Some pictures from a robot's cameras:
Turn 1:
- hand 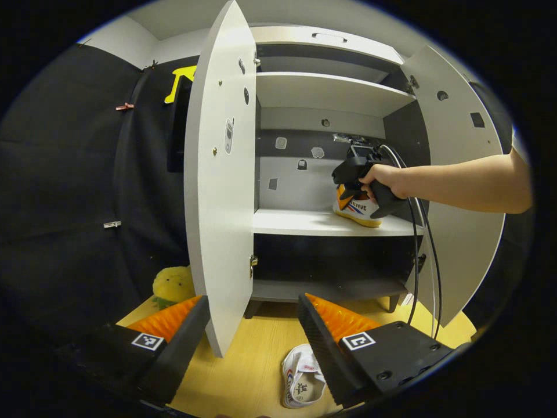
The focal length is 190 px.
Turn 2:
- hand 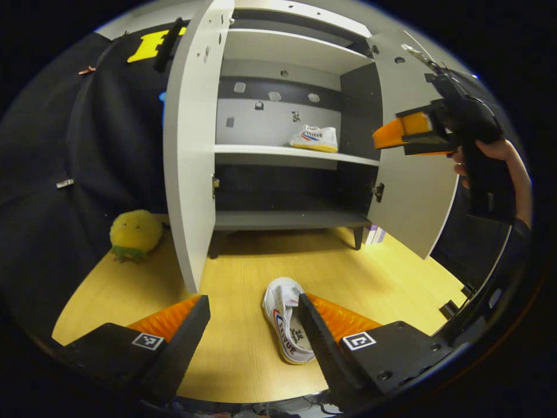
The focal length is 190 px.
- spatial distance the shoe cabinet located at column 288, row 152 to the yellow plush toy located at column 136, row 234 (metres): 0.468
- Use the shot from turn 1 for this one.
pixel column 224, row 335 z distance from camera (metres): 0.208
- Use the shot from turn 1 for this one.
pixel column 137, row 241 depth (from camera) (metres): 0.760
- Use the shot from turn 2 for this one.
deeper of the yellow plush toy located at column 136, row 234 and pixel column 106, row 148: pixel column 106, row 148
